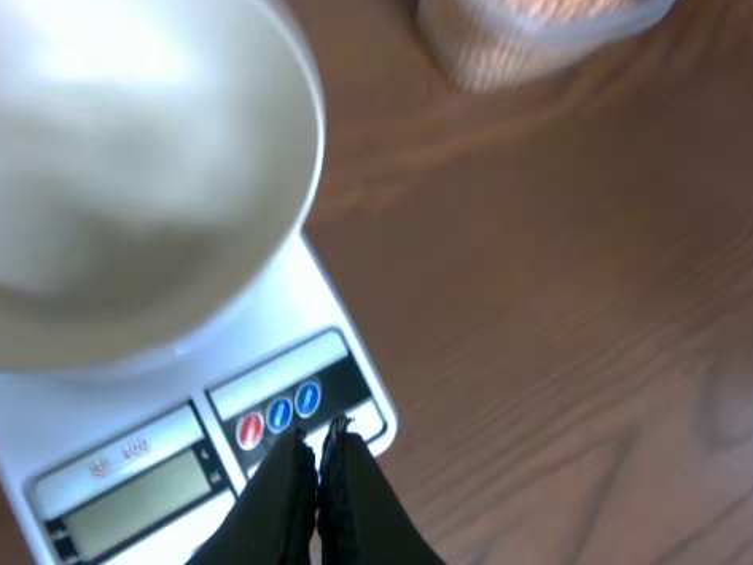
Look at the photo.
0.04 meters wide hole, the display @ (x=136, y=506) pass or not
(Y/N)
Y.
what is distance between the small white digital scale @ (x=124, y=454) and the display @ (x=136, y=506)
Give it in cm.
2.0 centimeters.
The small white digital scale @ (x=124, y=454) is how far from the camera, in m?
0.203 meters.
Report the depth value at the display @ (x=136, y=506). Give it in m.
0.200 meters.
